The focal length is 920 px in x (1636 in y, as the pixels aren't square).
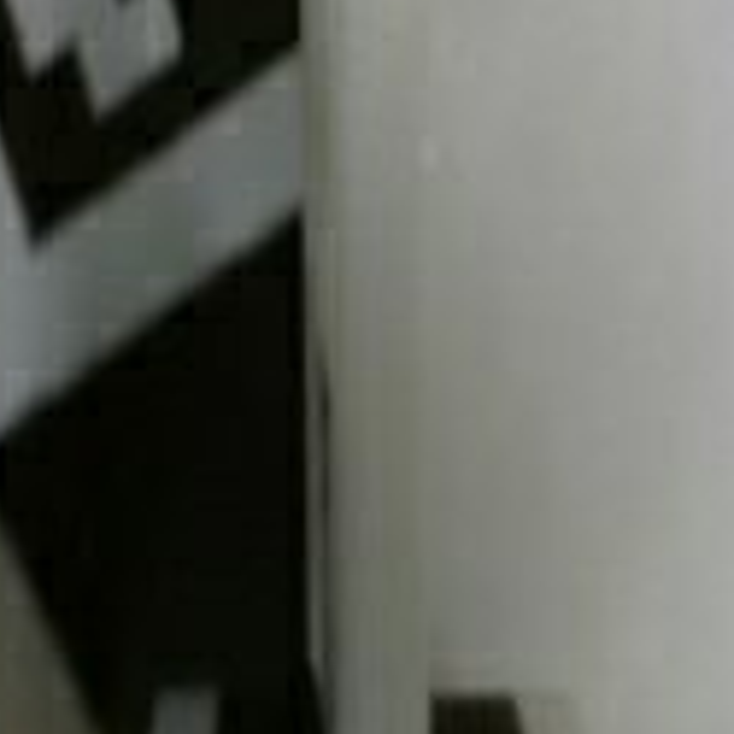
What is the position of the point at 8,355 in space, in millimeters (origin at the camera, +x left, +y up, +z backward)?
(47, 1, -118)

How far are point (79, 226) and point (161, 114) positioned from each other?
1.3 cm

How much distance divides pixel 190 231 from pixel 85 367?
17 millimetres

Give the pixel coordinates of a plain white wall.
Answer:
(631,208)

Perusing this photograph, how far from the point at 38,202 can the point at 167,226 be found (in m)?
0.016

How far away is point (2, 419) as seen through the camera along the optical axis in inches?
4.70

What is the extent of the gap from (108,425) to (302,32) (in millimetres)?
39

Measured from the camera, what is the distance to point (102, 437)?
0.121 m

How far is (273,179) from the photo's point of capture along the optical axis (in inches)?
4.71

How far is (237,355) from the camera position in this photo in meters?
0.122

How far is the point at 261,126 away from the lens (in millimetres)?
118

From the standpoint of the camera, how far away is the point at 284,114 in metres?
0.119

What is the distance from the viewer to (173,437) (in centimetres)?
12.3

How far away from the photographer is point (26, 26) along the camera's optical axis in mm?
112

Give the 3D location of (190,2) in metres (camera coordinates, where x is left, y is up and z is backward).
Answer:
(0.022, 0.026, -0.115)
